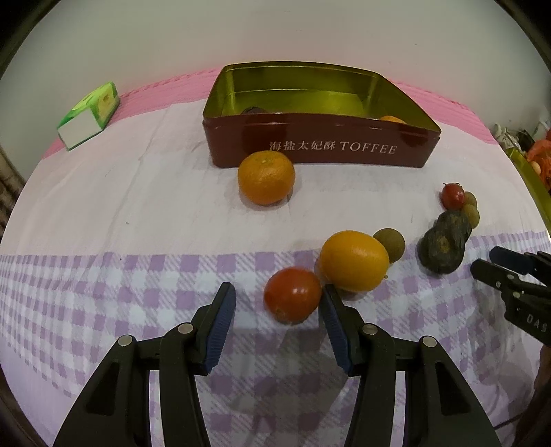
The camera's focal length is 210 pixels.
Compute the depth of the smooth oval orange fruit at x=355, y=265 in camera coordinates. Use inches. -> 4.0 in
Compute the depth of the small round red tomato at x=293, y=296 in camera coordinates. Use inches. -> 3.8 in
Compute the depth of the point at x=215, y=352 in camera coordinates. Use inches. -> 3.0 in
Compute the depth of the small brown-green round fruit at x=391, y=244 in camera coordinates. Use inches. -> 4.6 in
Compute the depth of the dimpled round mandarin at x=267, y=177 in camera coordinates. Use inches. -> 5.3 in
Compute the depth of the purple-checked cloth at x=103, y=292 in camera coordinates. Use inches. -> 4.5 in
